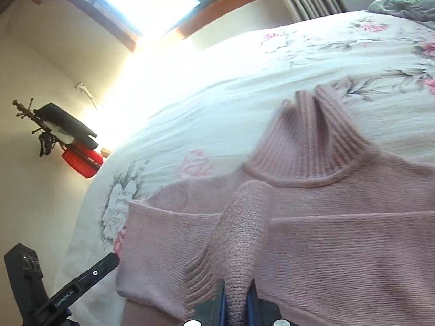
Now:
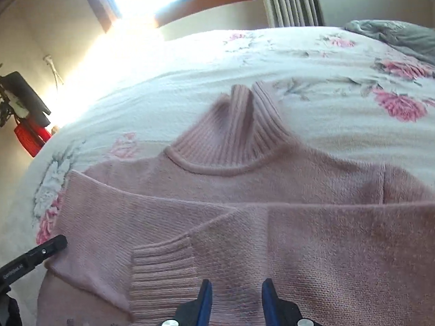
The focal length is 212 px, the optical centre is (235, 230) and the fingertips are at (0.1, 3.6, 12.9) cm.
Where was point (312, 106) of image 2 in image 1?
[377, 107]
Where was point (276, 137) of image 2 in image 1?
[356, 146]
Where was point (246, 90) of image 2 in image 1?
[309, 96]
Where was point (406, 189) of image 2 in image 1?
out of view
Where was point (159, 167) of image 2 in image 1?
[239, 183]
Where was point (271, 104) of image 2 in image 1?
[342, 111]
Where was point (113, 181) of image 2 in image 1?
[192, 201]
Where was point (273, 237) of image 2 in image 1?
[367, 247]
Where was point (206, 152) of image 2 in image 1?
[286, 164]
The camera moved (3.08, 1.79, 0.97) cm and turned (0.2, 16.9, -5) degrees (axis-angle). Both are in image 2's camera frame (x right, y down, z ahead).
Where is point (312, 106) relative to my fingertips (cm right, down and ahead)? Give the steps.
Match in image 1: (377, 107)
Lens distortion: too large to triangulate
Depth ≈ 22.6 cm
Right of the camera ≈ 9.9 cm
Down from the camera ≈ -16.1 cm
From the fingertips = (right, down, depth) − fingertips = (9.9, -16.1, 22.6) − (0.1, 3.6, 12.9) = (9.8, -19.7, 9.7) cm
Between the fingers? no
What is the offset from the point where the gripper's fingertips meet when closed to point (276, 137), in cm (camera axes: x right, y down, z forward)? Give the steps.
Match in image 1: (356, 146)
Lens distortion: too large to triangulate
Depth ≈ 19.9 cm
Right of the camera ≈ 4.1 cm
Down from the camera ≈ -9.5 cm
From the fingertips = (right, down, depth) − fingertips = (4.1, -9.5, 19.9) − (0.1, 3.6, 12.9) = (4.0, -13.1, 7.0) cm
Between the fingers? no
